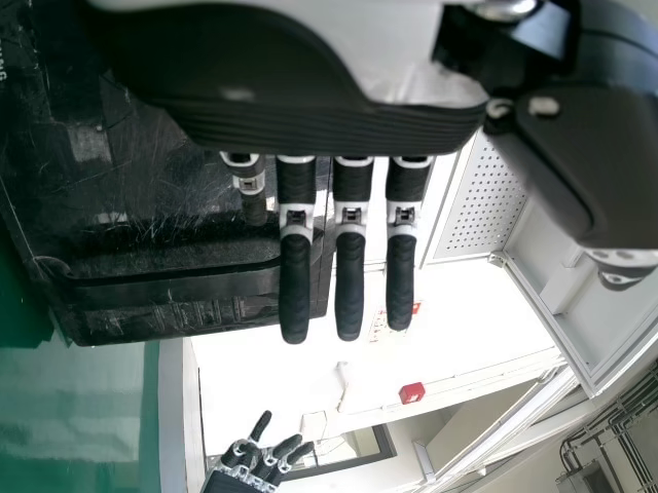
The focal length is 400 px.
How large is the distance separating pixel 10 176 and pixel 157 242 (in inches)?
4.68

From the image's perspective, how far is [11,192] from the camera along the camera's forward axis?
21.6cm

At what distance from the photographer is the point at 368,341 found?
1.221 meters

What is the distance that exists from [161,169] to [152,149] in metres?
0.016

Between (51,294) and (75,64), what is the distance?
19.9 centimetres

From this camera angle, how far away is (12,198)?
0.219 m

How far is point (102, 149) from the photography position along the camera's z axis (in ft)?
0.730

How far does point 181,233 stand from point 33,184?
0.114m

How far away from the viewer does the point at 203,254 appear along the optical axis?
0.292 meters

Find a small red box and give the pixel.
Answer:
[411, 393]

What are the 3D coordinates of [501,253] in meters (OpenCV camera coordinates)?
(0.452, 0.048, 1.042)

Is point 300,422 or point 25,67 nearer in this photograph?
point 25,67

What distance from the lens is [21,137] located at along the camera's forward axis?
0.198 m

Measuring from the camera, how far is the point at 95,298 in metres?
0.245

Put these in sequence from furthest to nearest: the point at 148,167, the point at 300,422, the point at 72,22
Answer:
the point at 300,422, the point at 148,167, the point at 72,22

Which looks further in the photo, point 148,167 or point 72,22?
point 148,167

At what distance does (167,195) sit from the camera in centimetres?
25.7

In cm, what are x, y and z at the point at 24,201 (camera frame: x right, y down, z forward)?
(-21.9, -2.4, 22.4)
